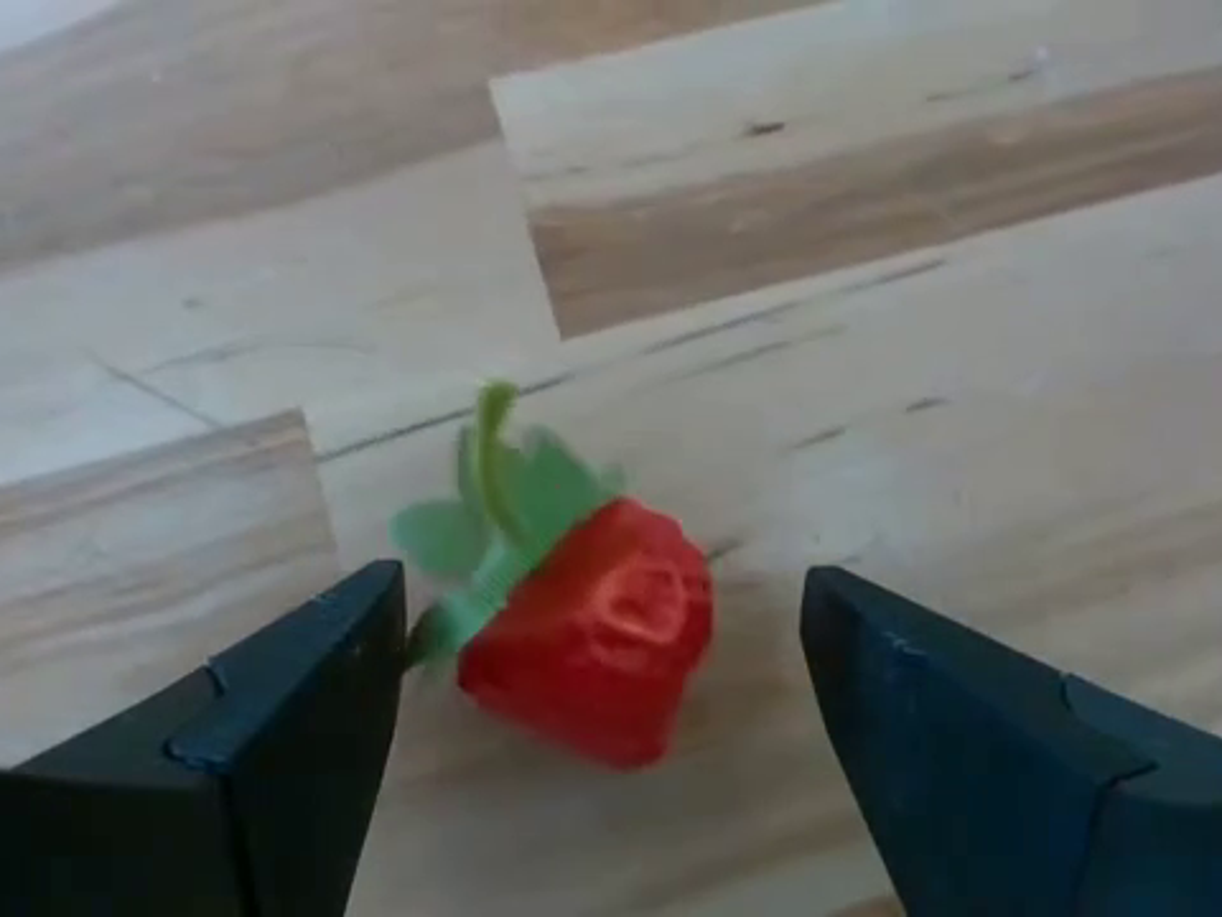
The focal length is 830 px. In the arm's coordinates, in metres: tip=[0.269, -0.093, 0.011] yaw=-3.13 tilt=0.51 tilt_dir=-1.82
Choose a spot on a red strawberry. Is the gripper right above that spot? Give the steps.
Red strawberry: at (591, 625)
Going straight down, the gripper lands at: (600, 608)
Error right in the image: about -0.006 m
Error up in the image: about -0.001 m
Image right, in the arm's axes = (cos(yaw), sin(yaw)) = (cos(-3.13), sin(-3.13)) = (-1.000, -0.012)
Image up, in the arm's axes = (-sin(yaw), cos(yaw)) = (0.012, -1.000)
Move = error right * image right + error up * image up = -0.006 * (-1.000, -0.012) + (-0.001) * (0.012, -1.000) = (0.006, 0.001) m
Target = tip + move = (0.269, -0.093) + (0.006, 0.001) = (0.275, -0.092) m
Distance to move = sqrt(0.006^2 + 0.001^2) = 0.006 m
Lined up (within 0.02 m)? 0.006 < 0.02, so yes
